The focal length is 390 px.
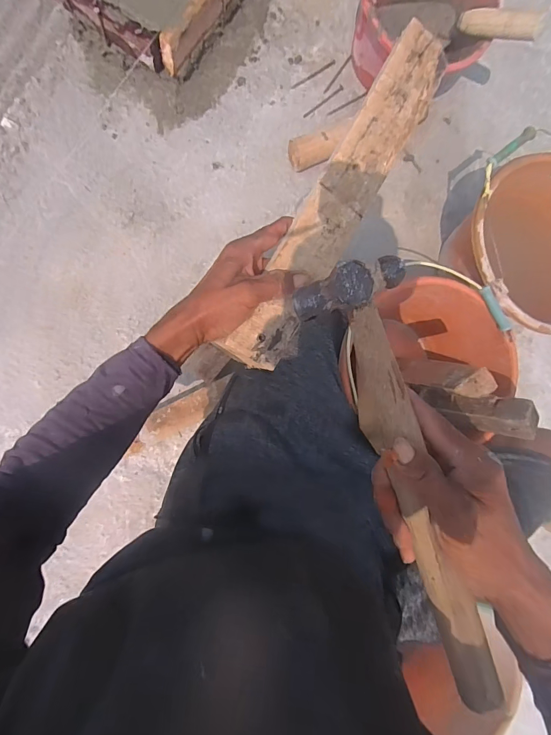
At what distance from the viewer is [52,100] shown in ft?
2.277

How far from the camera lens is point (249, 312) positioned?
0.361 metres

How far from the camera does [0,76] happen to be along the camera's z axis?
1.514 meters

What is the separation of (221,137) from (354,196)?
500mm

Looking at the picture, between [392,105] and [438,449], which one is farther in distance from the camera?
[392,105]

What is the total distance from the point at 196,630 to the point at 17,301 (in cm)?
67.4

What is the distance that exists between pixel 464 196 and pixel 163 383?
2.603ft

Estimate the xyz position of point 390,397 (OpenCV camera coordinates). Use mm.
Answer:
(78, 21, 262)

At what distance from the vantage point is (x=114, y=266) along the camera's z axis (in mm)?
723

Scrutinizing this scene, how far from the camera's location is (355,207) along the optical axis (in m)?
0.378

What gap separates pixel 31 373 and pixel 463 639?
28.97 inches

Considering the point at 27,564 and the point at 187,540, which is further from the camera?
the point at 187,540

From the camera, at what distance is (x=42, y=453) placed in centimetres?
31.8

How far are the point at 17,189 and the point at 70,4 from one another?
0.313m

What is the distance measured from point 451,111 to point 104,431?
0.910m

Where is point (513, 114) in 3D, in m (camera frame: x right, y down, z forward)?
(0.502, -0.532, 0.812)

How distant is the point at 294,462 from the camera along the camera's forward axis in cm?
47.0

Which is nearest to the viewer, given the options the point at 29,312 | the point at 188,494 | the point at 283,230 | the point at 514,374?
the point at 283,230

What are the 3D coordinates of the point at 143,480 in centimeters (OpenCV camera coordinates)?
(-25.7, 21.9, 74.7)

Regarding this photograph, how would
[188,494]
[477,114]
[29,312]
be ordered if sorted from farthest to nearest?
[477,114]
[29,312]
[188,494]

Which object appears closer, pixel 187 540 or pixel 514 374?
pixel 187 540

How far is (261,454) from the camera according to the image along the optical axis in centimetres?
46.2

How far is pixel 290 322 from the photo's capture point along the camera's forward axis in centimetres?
37.3
